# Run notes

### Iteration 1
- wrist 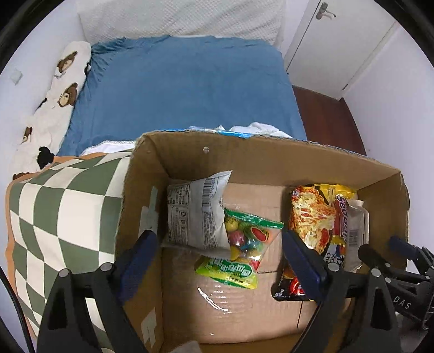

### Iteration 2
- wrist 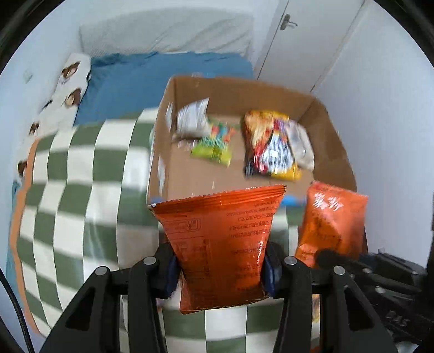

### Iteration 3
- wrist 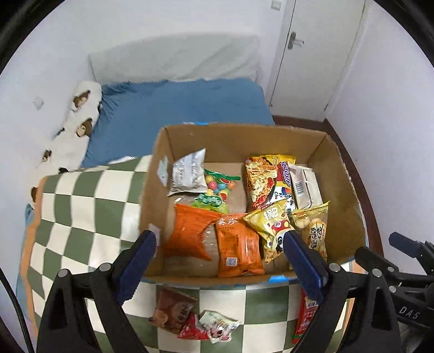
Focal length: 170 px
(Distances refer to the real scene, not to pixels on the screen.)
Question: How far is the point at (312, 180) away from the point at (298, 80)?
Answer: 163.2 cm

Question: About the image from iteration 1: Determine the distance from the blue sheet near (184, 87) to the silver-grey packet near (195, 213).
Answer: 73.2 cm

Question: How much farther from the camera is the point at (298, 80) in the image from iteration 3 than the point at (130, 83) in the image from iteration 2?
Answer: 53.0 cm

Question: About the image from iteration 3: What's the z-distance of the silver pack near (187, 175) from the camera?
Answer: 30.3 cm

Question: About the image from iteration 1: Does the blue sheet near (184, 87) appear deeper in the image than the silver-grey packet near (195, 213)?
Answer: yes

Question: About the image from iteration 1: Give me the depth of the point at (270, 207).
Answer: 21.3 cm

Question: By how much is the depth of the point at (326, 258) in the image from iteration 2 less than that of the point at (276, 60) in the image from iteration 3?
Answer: 112.4 cm

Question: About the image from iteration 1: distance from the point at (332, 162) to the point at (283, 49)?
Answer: 149.3 cm

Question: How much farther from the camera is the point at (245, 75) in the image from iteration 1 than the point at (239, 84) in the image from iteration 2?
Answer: 46.3 cm

